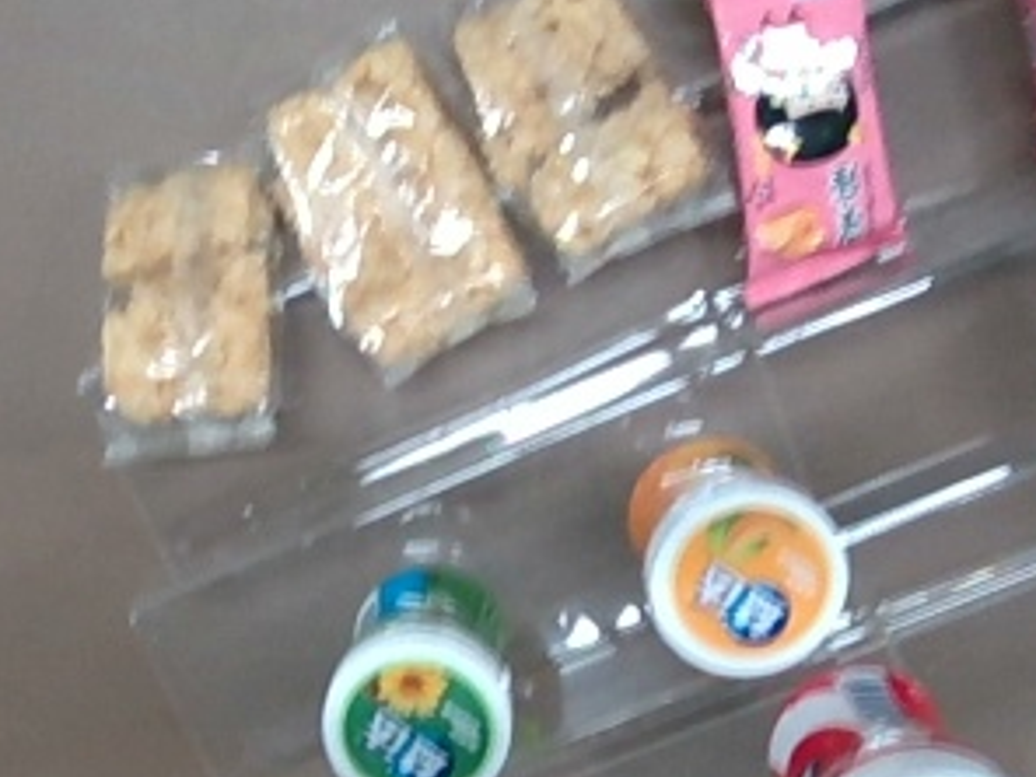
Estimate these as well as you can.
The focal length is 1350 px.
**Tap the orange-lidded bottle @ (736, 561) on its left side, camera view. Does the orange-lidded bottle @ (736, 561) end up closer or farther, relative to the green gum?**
Farther

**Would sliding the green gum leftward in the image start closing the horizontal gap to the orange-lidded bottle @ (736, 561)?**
No

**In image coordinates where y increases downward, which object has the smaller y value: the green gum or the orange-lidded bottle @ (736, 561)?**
The orange-lidded bottle

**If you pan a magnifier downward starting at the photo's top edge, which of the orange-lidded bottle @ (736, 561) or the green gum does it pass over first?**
The orange-lidded bottle

